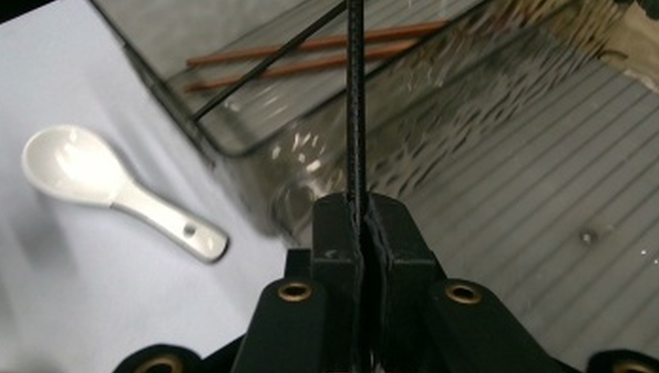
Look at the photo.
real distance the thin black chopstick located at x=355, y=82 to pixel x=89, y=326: 19 centimeters.
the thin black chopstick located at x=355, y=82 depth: 10 centimeters.
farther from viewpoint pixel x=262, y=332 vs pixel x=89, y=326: Pixel x=89, y=326.
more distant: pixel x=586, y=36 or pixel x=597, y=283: Pixel x=586, y=36.
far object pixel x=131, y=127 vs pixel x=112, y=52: Pixel x=112, y=52.
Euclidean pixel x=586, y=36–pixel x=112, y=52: 32 centimeters.
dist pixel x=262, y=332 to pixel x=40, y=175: 23 centimeters.
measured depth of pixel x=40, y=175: 23 centimeters.
